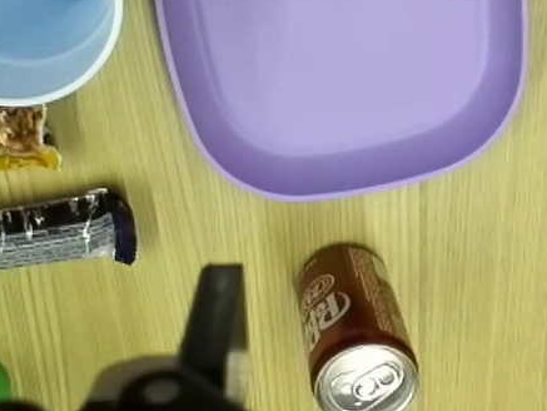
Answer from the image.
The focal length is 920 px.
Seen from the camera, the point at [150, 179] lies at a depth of 0.526 m.
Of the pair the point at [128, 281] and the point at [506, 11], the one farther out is the point at [128, 281].
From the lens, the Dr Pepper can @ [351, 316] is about 0.490 m away.
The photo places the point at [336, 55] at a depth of 0.497 m.
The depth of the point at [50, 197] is 0.528 m.
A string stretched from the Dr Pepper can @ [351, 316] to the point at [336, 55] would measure 0.141 m.
